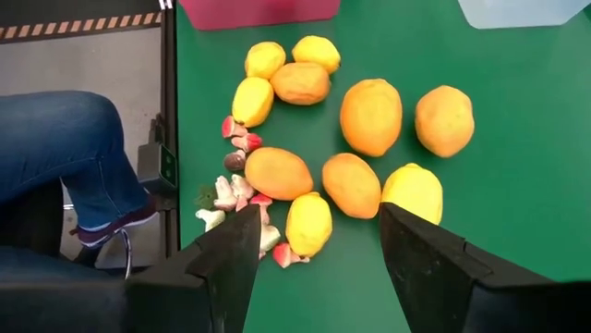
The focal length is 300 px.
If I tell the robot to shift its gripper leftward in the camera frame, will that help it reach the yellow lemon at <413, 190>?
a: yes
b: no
b

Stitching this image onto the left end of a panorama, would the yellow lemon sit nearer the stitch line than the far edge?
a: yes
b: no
a

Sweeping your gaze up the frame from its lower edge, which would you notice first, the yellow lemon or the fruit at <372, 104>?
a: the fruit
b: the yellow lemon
b

